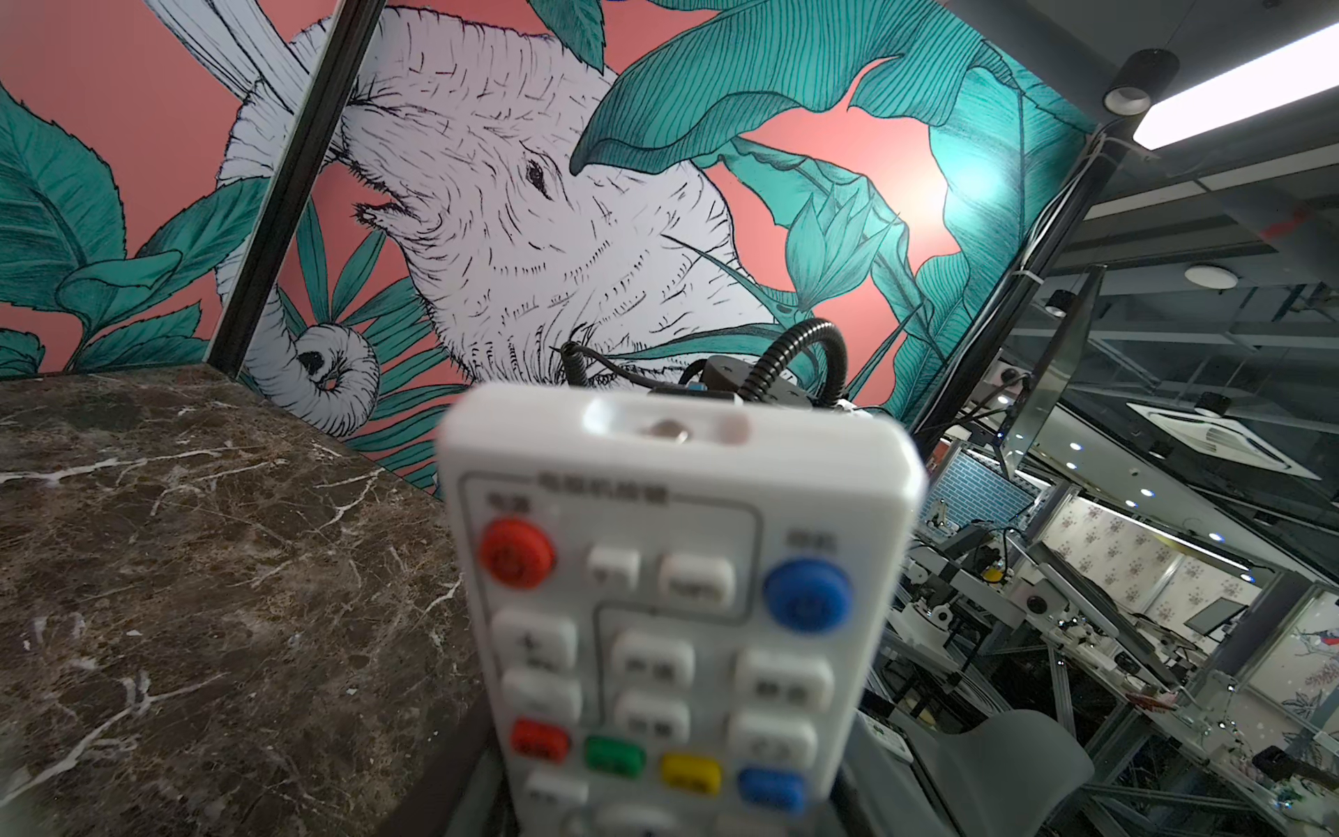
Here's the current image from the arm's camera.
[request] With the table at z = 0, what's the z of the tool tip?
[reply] About 333 mm
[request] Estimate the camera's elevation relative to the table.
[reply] About 391 mm
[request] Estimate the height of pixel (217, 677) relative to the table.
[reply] About 0 mm
